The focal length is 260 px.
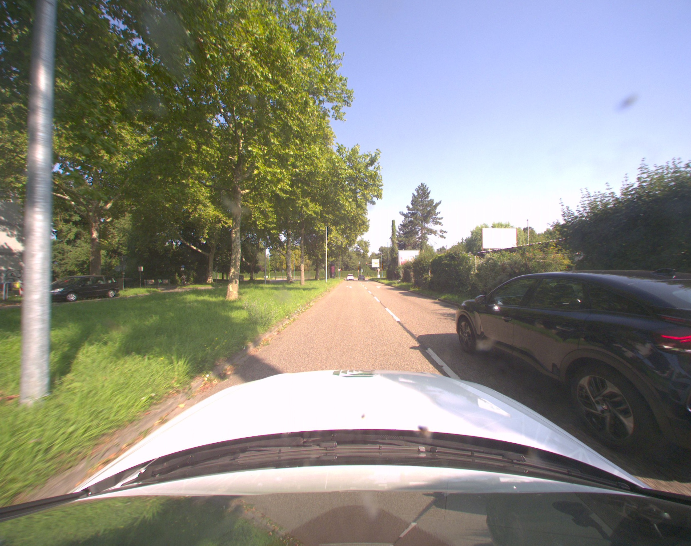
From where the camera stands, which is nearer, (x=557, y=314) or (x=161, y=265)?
(x=557, y=314)

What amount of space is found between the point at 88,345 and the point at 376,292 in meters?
17.3

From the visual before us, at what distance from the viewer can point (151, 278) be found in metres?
41.3

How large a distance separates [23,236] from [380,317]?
37326mm

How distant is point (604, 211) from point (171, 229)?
41900mm

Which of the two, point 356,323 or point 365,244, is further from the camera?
point 365,244

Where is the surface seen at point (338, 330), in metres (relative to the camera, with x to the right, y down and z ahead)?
(-0.33, 1.61, 7.15)

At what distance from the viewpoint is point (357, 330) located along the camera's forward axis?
6.95 meters

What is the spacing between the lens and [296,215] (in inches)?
636

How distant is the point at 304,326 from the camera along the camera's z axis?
7.72 meters

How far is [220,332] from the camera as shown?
5.42 m

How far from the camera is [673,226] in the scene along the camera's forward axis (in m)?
4.75

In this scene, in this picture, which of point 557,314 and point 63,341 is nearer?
point 557,314

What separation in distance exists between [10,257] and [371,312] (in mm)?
36043

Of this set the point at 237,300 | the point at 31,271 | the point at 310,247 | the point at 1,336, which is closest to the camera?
the point at 1,336

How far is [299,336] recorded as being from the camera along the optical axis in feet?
21.5

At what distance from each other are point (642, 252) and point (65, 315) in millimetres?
14416

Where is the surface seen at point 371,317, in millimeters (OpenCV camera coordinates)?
(750, 1590, 9106)

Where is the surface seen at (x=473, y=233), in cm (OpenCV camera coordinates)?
(2363, -726, 4952)

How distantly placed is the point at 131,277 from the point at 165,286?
14668 millimetres

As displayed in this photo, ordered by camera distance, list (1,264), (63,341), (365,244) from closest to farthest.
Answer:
1. (63,341)
2. (1,264)
3. (365,244)

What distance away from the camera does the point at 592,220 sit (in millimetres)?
6151

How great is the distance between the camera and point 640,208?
17.2 feet
